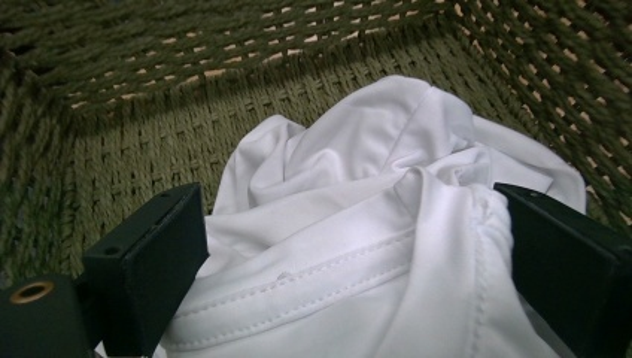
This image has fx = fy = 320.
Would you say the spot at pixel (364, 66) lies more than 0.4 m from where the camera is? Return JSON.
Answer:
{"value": false}
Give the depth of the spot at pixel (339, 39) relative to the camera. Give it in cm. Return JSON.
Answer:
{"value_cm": 21}
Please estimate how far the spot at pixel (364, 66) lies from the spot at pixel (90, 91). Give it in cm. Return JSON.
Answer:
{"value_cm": 17}
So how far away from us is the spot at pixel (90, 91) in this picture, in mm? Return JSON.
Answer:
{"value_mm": 189}
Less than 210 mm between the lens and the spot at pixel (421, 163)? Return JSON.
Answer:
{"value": true}
